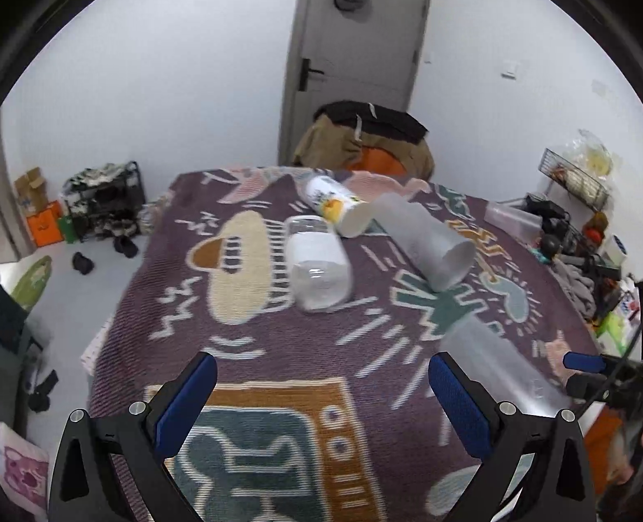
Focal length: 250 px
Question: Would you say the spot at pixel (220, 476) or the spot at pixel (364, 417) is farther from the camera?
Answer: spot at pixel (364, 417)

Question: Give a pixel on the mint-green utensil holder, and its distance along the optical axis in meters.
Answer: Not in view.

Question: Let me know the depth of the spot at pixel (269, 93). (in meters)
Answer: 1.325

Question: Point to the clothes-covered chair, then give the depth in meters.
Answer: (364, 145), 1.022 meters

